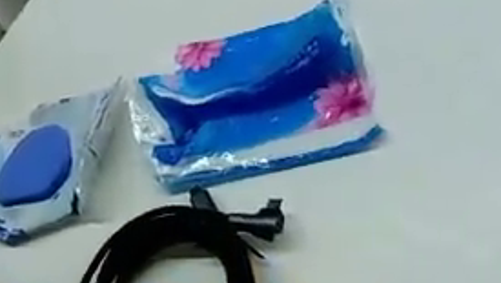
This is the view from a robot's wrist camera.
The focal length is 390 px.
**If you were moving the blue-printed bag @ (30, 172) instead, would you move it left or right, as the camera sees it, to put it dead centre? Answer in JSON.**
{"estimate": "right"}

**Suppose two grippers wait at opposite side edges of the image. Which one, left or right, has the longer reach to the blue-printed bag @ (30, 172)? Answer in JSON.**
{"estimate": "right"}

